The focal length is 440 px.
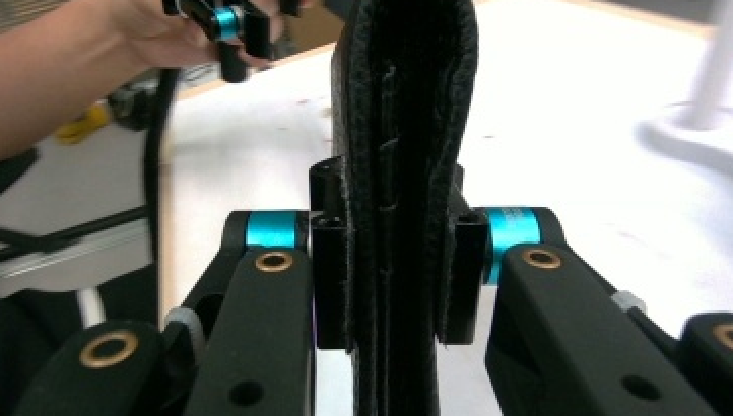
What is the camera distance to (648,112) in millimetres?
350

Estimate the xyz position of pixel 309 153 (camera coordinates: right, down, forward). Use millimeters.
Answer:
(-50, -48, 389)

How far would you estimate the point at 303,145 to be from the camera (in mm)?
404

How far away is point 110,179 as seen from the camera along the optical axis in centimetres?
197.8

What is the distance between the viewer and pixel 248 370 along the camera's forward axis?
5.2cm

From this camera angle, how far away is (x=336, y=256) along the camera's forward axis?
0.085 m

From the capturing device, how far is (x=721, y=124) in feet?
0.989

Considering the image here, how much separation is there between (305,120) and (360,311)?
372 mm

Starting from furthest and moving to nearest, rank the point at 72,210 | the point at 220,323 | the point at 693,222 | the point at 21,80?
the point at 72,210, the point at 21,80, the point at 693,222, the point at 220,323

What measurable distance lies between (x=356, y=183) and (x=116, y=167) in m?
2.321

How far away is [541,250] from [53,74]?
0.403m

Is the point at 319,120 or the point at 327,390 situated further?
the point at 319,120

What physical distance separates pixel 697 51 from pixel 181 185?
0.480 m

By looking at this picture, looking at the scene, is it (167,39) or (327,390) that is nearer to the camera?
(327,390)

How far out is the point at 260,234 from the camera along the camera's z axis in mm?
89

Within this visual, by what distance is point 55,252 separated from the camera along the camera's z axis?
164.6 centimetres

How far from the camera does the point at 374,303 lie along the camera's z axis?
8.7 cm

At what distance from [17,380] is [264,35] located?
320 mm

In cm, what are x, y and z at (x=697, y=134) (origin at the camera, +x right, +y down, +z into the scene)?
(21.6, -4.8, 29.8)

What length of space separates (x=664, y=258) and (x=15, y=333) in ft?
1.572

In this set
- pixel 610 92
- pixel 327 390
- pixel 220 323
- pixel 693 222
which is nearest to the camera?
pixel 220 323

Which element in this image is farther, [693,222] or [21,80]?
[21,80]

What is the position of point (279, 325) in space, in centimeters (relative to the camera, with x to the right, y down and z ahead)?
(-1.2, 1.6, 6.0)
